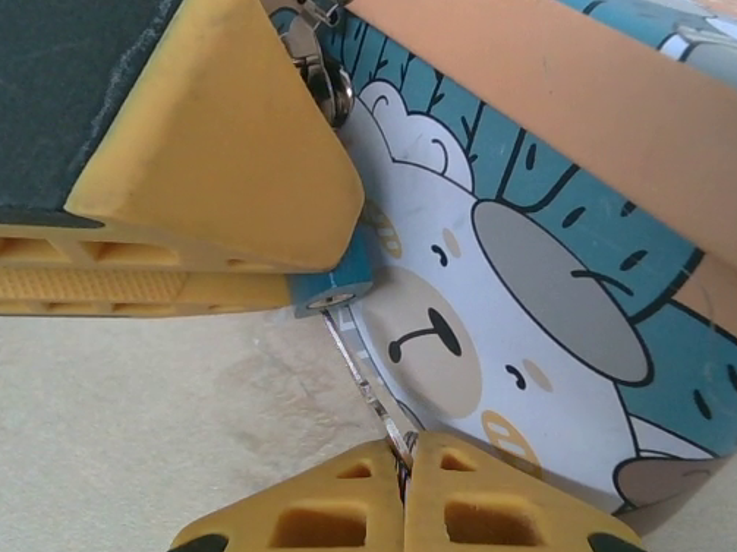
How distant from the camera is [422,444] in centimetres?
8.8

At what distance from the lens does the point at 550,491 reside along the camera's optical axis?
7.3 centimetres

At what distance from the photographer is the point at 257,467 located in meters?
0.175

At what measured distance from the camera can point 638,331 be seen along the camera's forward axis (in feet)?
0.212

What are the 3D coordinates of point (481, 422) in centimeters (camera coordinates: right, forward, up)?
(1.7, 8.8, -2.2)

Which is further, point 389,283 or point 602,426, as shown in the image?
point 389,283

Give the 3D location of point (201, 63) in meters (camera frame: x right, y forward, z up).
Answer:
(-0.017, 0.060, 0.022)

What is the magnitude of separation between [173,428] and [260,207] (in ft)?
0.456

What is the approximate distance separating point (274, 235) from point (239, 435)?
124mm

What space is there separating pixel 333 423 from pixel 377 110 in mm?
114

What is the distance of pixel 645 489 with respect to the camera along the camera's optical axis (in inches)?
2.79

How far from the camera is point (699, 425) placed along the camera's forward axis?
0.063m

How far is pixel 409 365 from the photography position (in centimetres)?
9.7

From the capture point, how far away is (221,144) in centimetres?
6.4

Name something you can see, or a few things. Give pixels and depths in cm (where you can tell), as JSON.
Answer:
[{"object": "key", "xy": [367, 384]}, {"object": "padlock", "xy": [337, 280], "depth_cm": 9.2}]

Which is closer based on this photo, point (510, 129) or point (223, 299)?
point (510, 129)

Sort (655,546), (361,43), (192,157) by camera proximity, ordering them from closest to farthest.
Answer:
1. (192,157)
2. (361,43)
3. (655,546)
